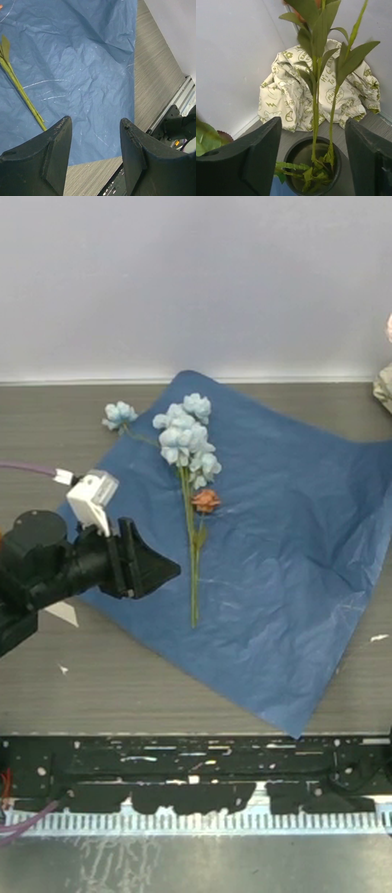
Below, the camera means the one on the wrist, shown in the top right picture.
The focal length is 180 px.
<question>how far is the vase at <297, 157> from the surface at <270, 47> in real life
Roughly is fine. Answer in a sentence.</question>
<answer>A straight line from the surface at <270, 47> to the vase at <297, 157> would be 0.33 m long.</answer>
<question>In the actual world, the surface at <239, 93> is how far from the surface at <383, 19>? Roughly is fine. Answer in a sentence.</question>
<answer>From the surface at <239, 93> to the surface at <383, 19> it is 0.38 m.</answer>
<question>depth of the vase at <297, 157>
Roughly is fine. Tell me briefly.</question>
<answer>The vase at <297, 157> sits 0.22 m from the camera.</answer>
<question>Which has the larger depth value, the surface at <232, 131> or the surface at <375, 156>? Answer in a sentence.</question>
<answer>In this photo, of the surface at <232, 131> and the surface at <375, 156>, the more distant one is the surface at <232, 131>.</answer>
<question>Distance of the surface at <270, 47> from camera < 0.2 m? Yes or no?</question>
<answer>no</answer>
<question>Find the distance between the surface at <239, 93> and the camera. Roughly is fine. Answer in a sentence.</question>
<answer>In camera coordinates, the surface at <239, 93> has a depth of 0.49 m.</answer>
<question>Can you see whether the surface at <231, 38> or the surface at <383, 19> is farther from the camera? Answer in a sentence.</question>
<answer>Of the two, the surface at <231, 38> and the surface at <383, 19>, the farther is the surface at <231, 38>.</answer>
